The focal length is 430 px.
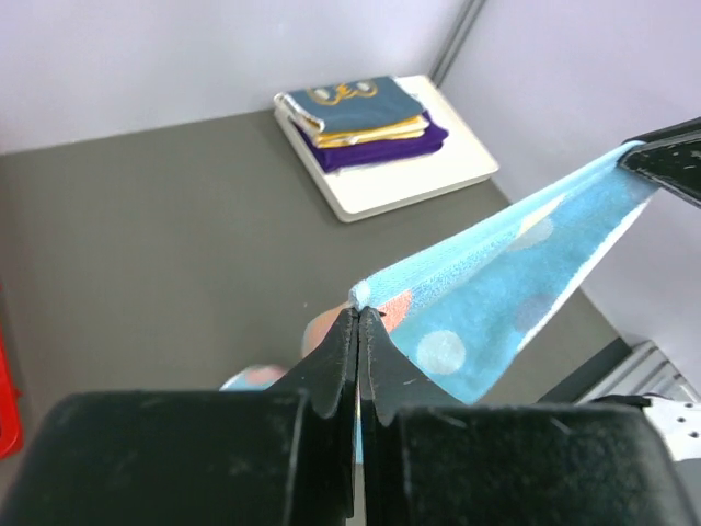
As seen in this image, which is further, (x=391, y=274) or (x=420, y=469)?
(x=391, y=274)

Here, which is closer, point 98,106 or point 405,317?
point 405,317

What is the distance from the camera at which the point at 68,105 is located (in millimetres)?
621

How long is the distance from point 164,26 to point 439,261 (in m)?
0.628

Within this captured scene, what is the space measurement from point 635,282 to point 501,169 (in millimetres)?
359

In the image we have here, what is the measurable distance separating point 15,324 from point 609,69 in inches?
37.98

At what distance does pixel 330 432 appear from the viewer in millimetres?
46

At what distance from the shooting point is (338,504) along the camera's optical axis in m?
0.072

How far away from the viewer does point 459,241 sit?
17.8 centimetres

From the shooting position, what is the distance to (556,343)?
0.757 metres

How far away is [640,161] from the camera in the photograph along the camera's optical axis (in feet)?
0.858

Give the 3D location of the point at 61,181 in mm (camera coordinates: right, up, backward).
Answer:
(-440, 123, -633)

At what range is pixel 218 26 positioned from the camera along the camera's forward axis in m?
0.643

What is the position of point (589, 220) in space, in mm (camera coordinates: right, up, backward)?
(143, 26, -259)

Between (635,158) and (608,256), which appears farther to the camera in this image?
(608,256)

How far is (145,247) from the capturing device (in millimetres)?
619

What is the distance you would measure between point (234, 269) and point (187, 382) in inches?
7.03

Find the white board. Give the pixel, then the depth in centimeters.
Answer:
(422,181), 82.2 centimeters
